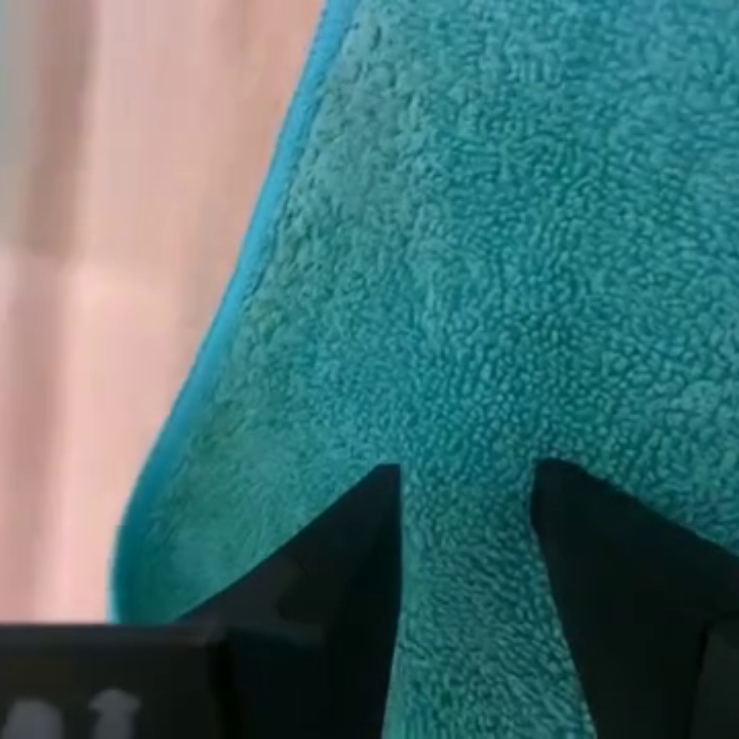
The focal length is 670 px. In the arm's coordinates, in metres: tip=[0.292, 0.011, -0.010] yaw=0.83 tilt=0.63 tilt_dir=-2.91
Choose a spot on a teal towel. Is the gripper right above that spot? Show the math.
Teal towel: at (467, 522)
Where the gripper would land: (467, 491)
Offset right in the image: about 0.000 m
Offset up in the image: about -0.006 m
Image right, in the arm's axes = (cos(yaw), sin(yaw)) = (cos(0.83), sin(0.83)) = (0.675, 0.738)
Image up, in the arm's axes = (-sin(yaw), cos(yaw)) = (-0.738, 0.675)
Move = offset right * image right + offset up * image up = 0.000 * (0.675, 0.738) + (-0.006) * (-0.738, 0.675) = (0.004, -0.004) m
Goal = tip + move = (0.292, 0.011) + (0.004, -0.004) = (0.296, 0.007) m
Length of the move = sqrt(0.004^2 + (-0.004)^2) = 0.006 m
Lined up (within 0.02 m)? 0.006 < 0.02, so yes
